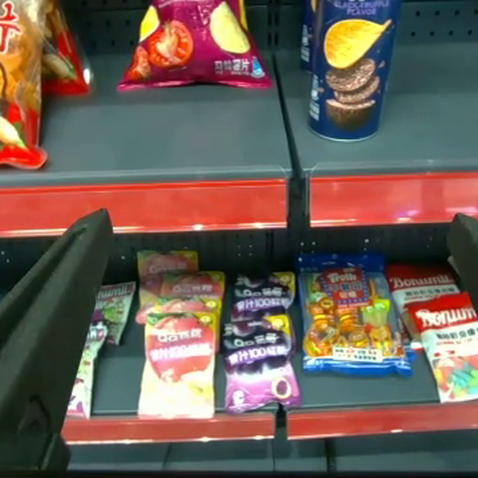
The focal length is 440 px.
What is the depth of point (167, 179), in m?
0.347
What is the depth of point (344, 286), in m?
0.747
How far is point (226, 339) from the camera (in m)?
0.704
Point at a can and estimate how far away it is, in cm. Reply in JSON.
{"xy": [355, 21], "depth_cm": 32.8}
